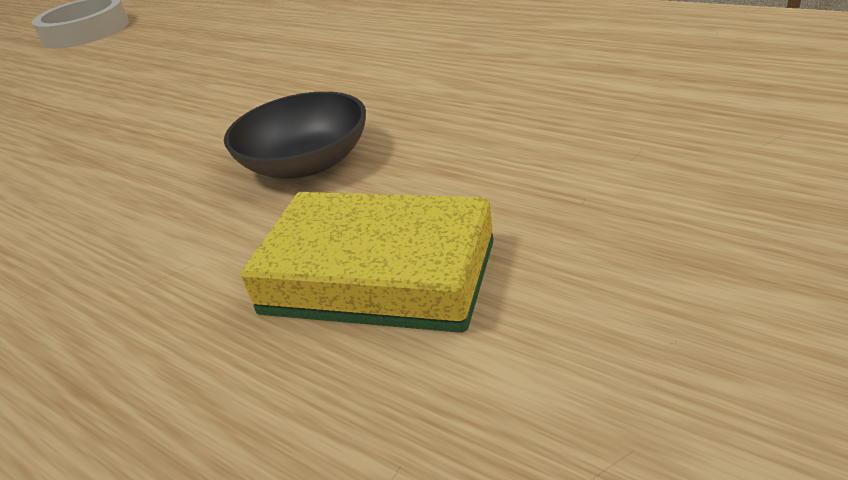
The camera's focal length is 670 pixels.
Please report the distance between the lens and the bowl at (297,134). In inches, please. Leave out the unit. 17.9
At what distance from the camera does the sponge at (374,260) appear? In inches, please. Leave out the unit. 11.7
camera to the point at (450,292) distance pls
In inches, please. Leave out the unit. 10.9
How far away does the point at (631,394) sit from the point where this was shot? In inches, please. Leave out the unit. 9.9
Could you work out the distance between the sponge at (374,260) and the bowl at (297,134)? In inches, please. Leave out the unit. 7.4
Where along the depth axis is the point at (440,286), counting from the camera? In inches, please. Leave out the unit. 10.9
